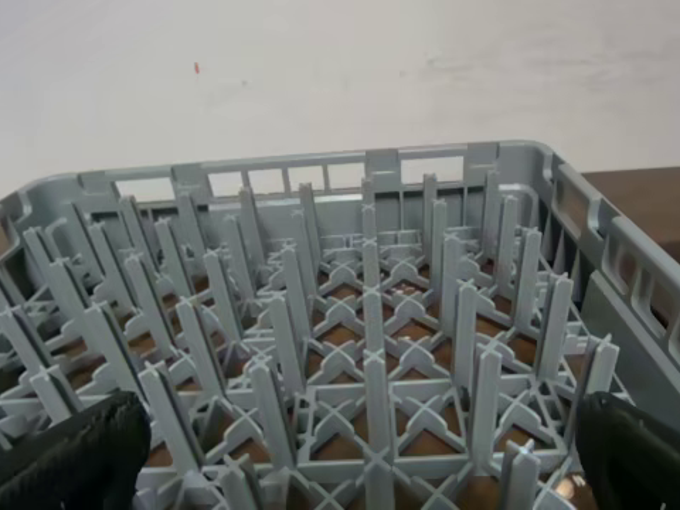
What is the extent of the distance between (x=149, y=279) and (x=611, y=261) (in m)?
0.315

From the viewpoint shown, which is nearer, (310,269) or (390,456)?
(390,456)

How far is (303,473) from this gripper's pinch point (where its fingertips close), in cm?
17.8

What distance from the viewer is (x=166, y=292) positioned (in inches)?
16.52

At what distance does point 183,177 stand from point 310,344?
224 millimetres

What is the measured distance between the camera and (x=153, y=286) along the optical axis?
34.0cm

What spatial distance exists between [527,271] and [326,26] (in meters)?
0.371

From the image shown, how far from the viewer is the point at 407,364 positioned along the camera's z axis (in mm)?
307

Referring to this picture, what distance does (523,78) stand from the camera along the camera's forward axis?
0.534m

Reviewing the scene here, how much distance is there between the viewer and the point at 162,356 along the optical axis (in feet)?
1.142

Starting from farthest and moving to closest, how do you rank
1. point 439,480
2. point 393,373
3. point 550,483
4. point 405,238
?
point 405,238
point 393,373
point 439,480
point 550,483

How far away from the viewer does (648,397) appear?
0.809 ft

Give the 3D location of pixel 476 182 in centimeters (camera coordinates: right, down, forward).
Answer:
(13.3, -7.0, 44.0)

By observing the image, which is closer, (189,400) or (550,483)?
(550,483)

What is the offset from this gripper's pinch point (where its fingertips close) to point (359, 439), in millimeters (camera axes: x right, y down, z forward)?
(8, 71, 164)

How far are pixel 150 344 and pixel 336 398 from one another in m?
0.165

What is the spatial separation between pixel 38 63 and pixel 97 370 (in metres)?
0.433

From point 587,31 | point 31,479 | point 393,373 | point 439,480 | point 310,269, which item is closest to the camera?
point 31,479

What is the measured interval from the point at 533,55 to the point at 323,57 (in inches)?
9.56

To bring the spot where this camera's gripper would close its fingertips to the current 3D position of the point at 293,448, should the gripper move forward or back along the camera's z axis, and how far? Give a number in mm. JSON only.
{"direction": "forward", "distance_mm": 161}

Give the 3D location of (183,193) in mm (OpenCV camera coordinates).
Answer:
(-151, -60, 452)

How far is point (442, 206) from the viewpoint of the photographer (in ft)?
1.255

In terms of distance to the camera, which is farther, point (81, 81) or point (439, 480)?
point (81, 81)

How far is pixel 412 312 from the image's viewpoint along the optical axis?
35.5 centimetres

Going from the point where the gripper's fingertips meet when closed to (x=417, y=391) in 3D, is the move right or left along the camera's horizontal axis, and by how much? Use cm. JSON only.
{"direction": "right", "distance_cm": 4.6}

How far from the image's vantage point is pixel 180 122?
0.584m

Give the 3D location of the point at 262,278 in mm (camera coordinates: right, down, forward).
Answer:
(-70, 22, 427)
